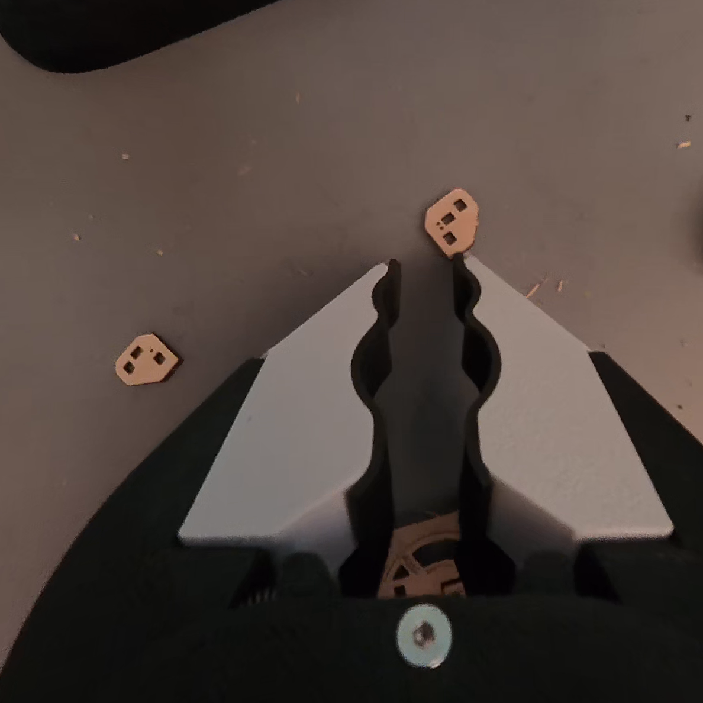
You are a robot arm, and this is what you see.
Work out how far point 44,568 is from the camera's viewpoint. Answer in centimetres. 18.7cm
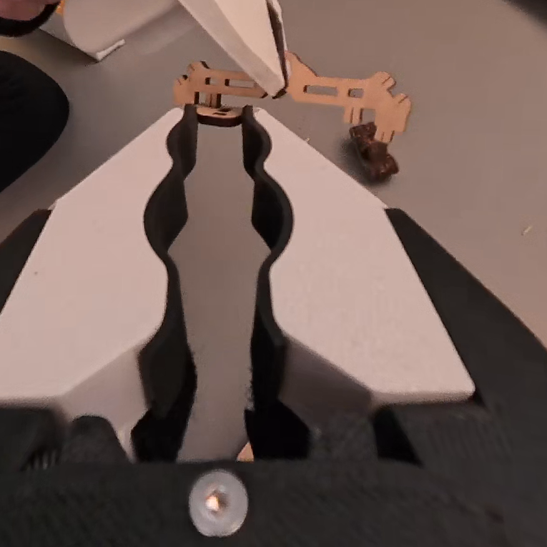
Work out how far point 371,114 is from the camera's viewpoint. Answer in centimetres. 25.3cm
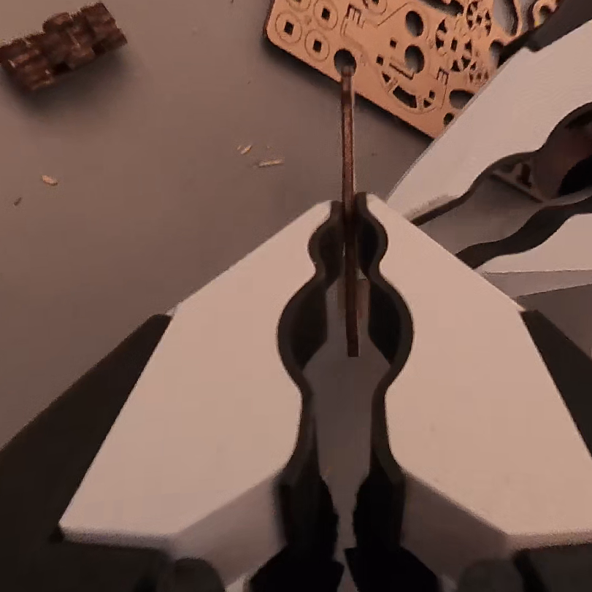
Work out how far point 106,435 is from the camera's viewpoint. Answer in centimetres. 8.0cm
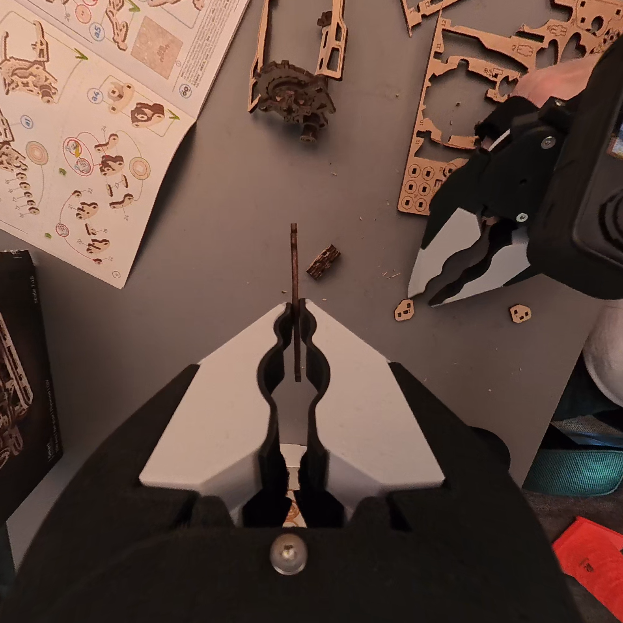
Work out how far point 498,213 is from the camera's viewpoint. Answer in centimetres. 20.5cm
